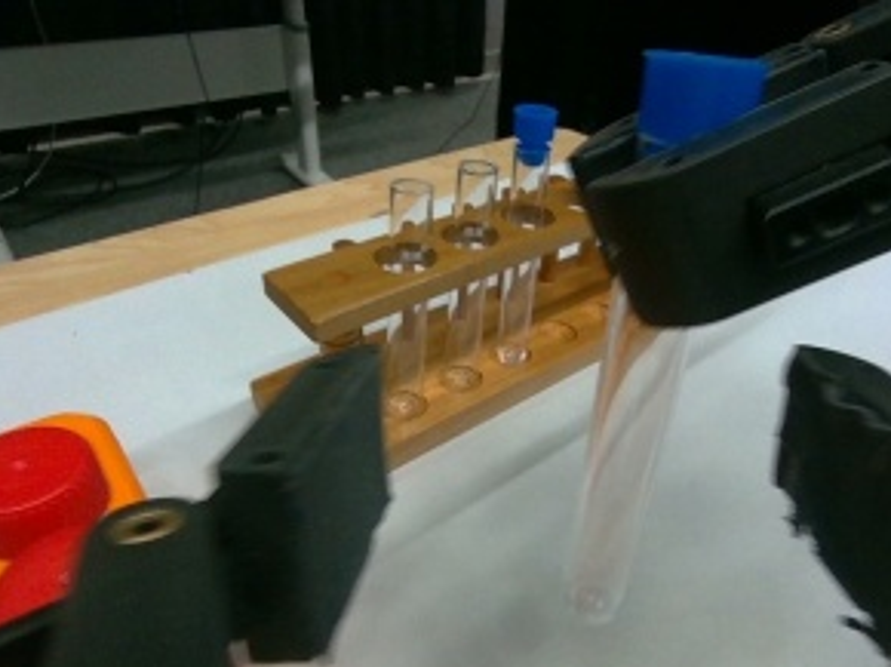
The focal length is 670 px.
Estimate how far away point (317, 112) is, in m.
2.243
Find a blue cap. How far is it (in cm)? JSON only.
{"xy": [702, 90], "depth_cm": 8.5}
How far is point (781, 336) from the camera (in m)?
0.375
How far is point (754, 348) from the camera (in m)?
0.364
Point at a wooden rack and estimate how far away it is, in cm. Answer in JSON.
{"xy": [333, 290], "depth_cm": 21.9}
